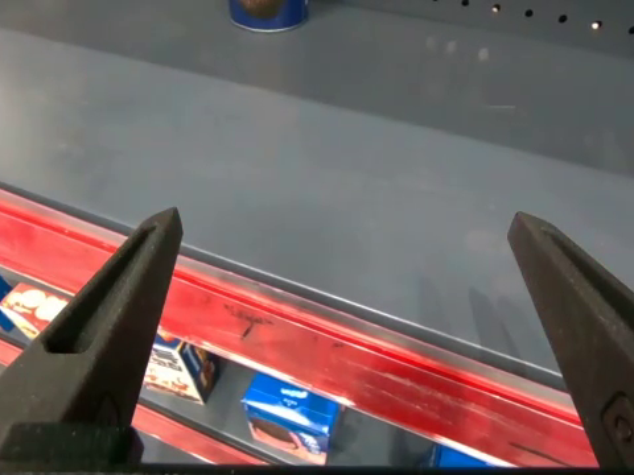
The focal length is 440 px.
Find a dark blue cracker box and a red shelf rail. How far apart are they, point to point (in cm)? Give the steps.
Dark blue cracker box: pixel (291, 416), depth ≈ 44.0 cm
Red shelf rail: pixel (488, 413), depth ≈ 17.3 cm
Offset in the image plane ≈ 14.6 cm
Depth offset = 44.0 - 17.3 = 26.7 cm
Total distance = √(offset in the image plane² + depth offset²) = √(14.6² + 26.7²) = 30.4 cm
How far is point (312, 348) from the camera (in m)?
0.188
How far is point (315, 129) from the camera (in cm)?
25.5
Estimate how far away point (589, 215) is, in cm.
21.4
